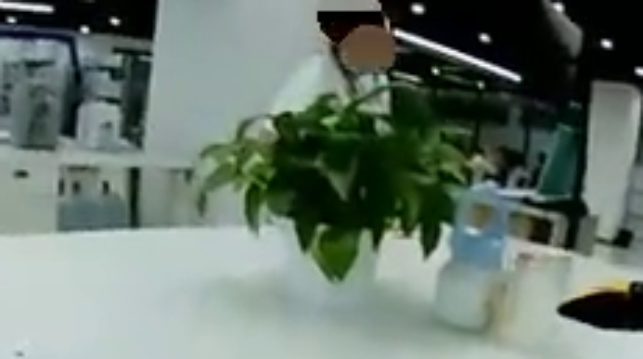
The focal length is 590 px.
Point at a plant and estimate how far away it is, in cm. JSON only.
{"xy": [354, 171], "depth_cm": 70.2}
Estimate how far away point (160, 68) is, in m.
3.639
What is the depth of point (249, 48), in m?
3.065
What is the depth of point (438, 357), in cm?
69.7
